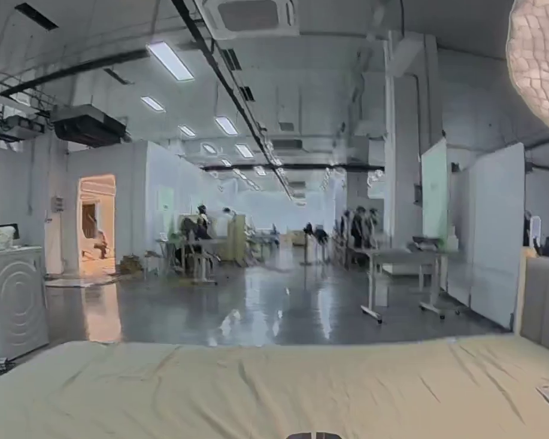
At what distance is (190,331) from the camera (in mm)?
3148

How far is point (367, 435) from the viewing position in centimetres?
58.3

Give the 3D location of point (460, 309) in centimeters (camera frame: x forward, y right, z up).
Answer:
(348.7, 217.2, -99.5)

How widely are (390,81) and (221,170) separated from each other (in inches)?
165.11

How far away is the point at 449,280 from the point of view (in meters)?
4.157

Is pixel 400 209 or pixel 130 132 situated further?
pixel 130 132

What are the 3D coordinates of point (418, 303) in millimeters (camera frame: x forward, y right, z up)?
(3996, 1837, -1039)

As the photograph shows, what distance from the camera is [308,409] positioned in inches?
28.05

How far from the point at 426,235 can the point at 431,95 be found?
134.21 inches

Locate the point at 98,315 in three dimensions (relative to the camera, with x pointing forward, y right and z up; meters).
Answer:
(3.758, -2.196, -1.078)

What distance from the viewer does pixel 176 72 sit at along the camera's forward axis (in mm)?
5006

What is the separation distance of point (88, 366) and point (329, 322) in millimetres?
2704

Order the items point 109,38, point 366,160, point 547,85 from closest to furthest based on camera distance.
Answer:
point 547,85, point 109,38, point 366,160

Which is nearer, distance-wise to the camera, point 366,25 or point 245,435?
point 245,435

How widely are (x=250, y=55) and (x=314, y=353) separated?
25.045 feet

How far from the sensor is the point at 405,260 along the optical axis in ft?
11.039

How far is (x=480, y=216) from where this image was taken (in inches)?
131.42

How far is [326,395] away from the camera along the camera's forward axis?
0.784 meters

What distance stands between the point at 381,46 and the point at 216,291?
5899mm

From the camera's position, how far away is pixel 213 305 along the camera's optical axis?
4212mm

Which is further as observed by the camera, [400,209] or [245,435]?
[400,209]

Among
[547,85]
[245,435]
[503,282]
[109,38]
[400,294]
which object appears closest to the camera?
[245,435]

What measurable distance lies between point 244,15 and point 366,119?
16.237 feet
